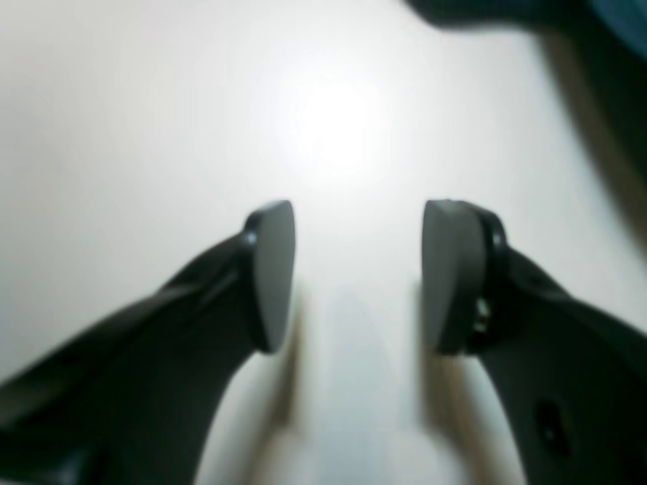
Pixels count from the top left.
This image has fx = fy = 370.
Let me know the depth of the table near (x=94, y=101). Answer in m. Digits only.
0.166
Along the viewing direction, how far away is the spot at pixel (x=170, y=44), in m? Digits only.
0.170
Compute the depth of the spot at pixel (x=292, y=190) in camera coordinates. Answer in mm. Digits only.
150
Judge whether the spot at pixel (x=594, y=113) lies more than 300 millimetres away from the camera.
nope
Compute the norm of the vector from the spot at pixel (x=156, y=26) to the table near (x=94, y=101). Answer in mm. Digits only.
44
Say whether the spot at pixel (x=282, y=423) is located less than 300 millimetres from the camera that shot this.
yep
